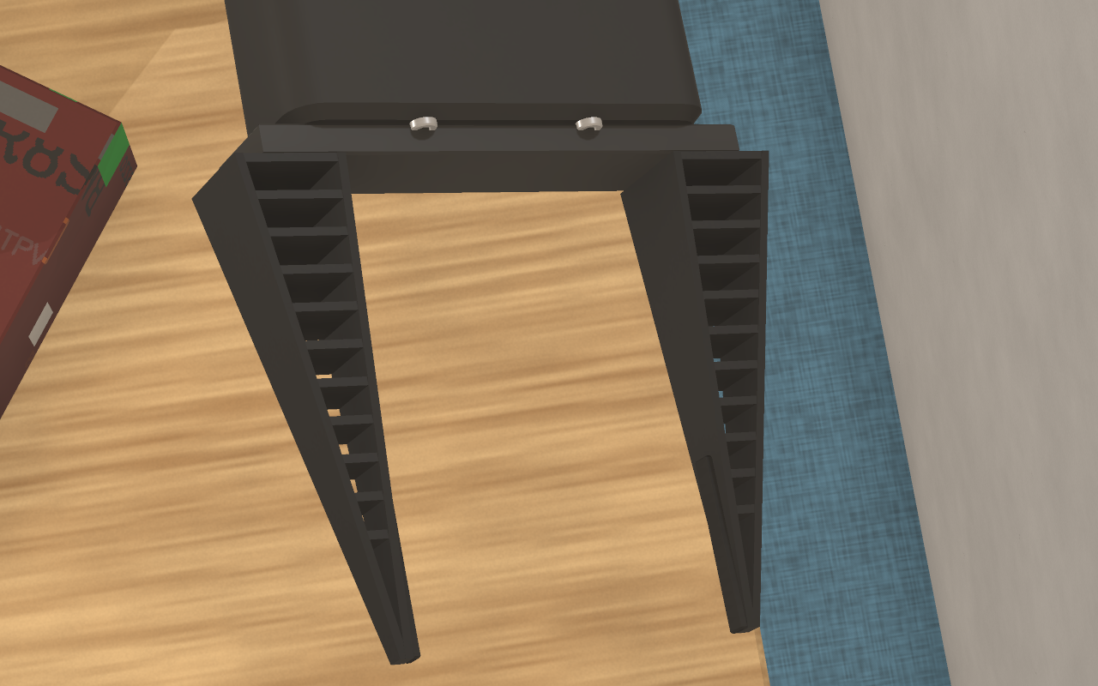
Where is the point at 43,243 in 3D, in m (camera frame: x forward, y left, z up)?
(0.861, 0.141, 0.028)

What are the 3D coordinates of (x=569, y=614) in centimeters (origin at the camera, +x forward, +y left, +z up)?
(88.2, -0.6, -7.8)

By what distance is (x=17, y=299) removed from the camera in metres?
0.86

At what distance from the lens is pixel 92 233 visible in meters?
0.90

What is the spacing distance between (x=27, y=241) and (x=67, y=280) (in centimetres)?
3.4

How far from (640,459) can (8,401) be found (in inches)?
7.22

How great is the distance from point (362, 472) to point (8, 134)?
363 mm

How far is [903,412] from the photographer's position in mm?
1541

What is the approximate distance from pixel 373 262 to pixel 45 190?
0.10 metres

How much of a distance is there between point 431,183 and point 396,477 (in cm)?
33.2

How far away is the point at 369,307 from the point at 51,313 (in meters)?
0.09

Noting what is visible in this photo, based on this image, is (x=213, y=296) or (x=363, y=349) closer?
(x=363, y=349)

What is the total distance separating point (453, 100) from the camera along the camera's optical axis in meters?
0.55

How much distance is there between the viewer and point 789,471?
154.8 centimetres

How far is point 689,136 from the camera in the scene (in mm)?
579

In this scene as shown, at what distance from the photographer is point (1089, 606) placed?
1.19 meters

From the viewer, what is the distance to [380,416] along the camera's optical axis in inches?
21.01

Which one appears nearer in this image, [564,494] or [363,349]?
[363,349]

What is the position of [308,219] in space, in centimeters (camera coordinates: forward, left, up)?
(54.8, 4.3, 2.2)

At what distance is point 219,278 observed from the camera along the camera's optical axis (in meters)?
0.90
